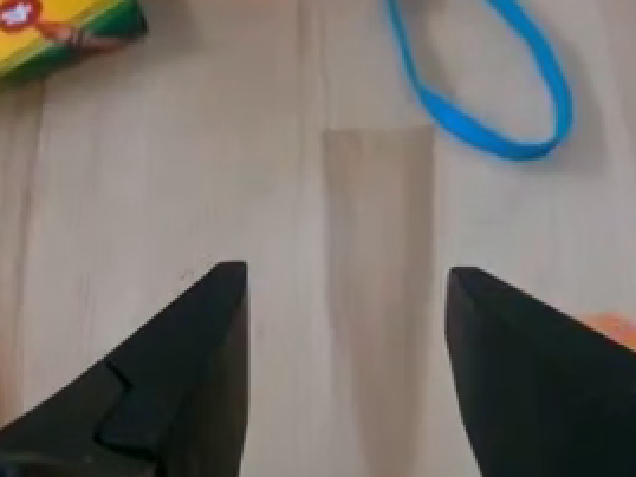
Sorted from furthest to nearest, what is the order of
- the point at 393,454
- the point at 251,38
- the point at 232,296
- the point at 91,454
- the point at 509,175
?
the point at 251,38 → the point at 509,175 → the point at 393,454 → the point at 232,296 → the point at 91,454

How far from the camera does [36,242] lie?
8.33 inches

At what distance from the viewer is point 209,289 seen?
97 millimetres

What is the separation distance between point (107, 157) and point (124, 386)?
0.159 meters

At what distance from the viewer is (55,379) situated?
7.80 inches

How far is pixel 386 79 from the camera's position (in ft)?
0.720

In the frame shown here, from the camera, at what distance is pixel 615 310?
19.3cm

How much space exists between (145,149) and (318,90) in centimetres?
5.3

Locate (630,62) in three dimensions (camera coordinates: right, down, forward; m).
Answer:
(0.087, -0.049, 0.215)

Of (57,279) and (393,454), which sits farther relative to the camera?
(57,279)

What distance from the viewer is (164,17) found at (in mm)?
233

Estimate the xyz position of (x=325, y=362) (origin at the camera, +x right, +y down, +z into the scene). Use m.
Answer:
(0.001, 0.030, 0.194)

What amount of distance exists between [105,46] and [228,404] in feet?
0.537

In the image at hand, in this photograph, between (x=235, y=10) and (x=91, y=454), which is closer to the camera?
(x=91, y=454)

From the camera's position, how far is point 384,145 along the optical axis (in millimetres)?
213

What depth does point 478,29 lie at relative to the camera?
0.222 m

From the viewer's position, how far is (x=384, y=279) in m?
0.200

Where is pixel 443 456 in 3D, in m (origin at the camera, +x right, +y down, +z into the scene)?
(0.029, 0.050, 0.185)

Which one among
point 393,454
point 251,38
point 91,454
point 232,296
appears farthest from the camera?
point 251,38

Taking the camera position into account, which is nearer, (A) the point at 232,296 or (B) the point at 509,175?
(A) the point at 232,296

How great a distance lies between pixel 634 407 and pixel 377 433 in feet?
0.408

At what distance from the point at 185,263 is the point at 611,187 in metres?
0.114
